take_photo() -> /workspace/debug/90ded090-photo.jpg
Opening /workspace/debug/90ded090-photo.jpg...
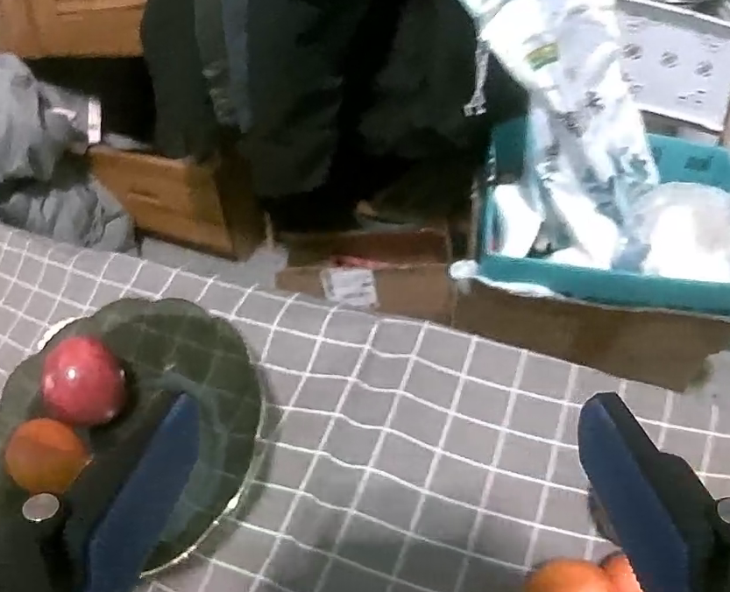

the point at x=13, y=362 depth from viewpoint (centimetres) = 45.6
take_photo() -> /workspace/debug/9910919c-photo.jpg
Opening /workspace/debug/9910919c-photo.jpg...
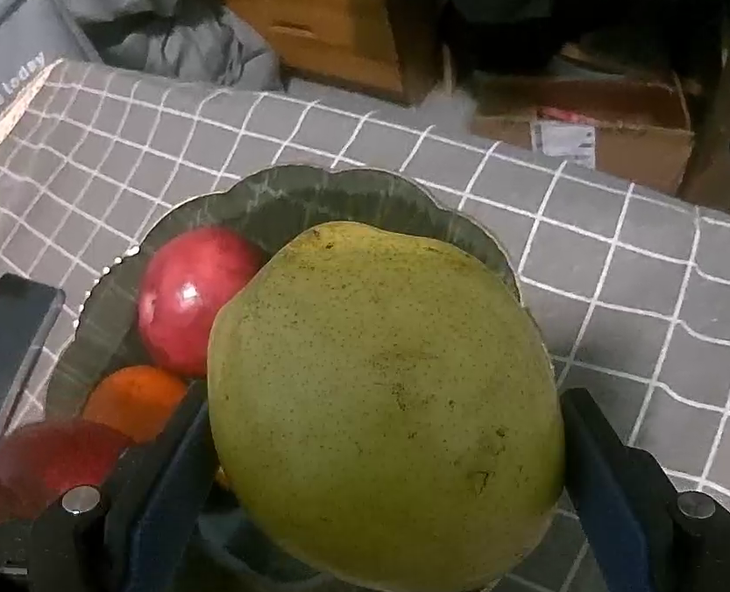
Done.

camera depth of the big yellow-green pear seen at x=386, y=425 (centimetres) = 8.1
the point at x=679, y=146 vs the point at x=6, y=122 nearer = point at x=6, y=122
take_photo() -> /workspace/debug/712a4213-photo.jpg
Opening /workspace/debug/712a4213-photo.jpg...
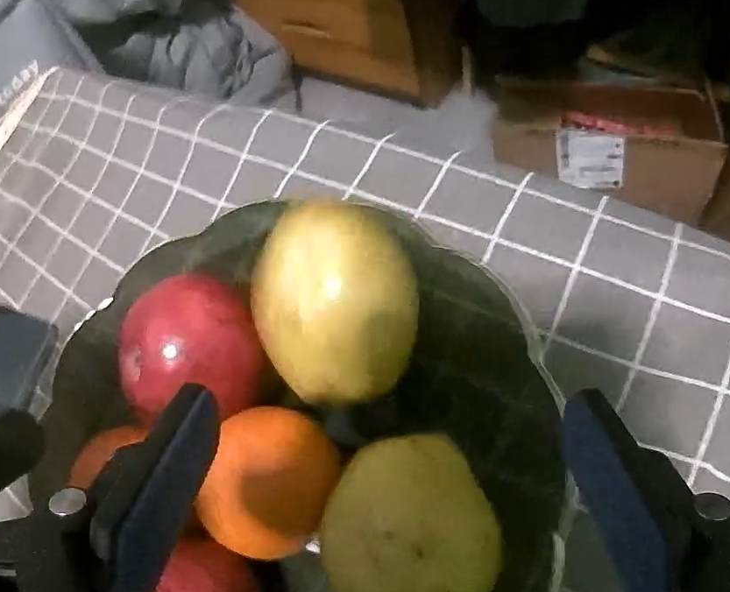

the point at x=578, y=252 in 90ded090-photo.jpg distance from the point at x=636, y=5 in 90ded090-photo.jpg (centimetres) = 35.2
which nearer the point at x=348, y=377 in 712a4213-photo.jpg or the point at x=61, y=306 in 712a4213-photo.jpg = point at x=348, y=377 in 712a4213-photo.jpg
